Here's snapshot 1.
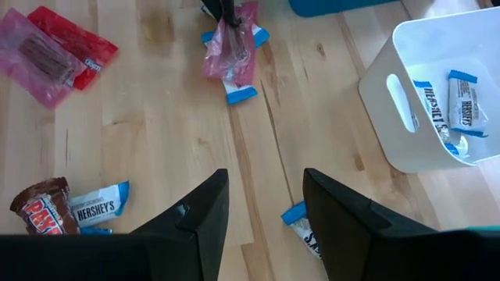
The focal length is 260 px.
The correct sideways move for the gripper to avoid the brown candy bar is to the right.
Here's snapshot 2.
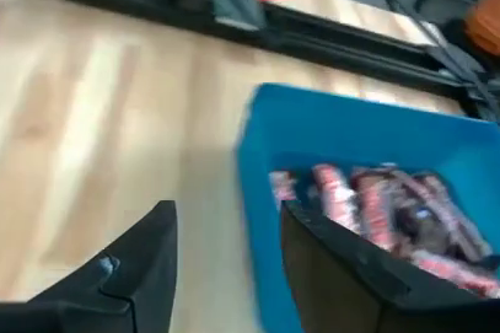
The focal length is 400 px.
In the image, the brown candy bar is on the right.
